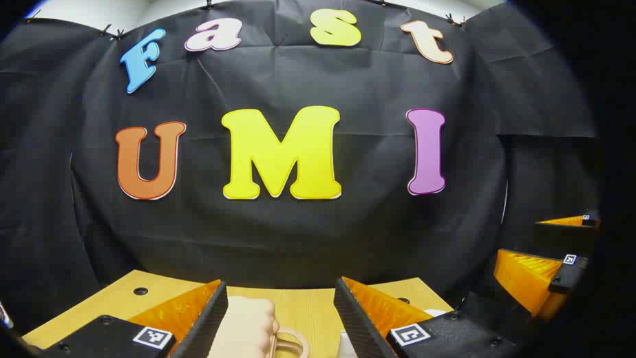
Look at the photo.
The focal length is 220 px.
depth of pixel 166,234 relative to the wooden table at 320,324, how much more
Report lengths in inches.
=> 4 inches.
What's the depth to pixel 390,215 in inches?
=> Depth: 24 inches.
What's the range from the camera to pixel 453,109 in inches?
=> 24 inches or so.
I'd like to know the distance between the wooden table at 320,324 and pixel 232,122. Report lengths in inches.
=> The distance is about 26 inches.
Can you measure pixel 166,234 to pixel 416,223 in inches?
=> About 31 inches.
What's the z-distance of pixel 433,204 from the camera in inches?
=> Close to 25 inches.
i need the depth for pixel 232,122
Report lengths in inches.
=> It's 22 inches away.
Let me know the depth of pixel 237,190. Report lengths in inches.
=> Pixel 237,190 sits about 22 inches away.
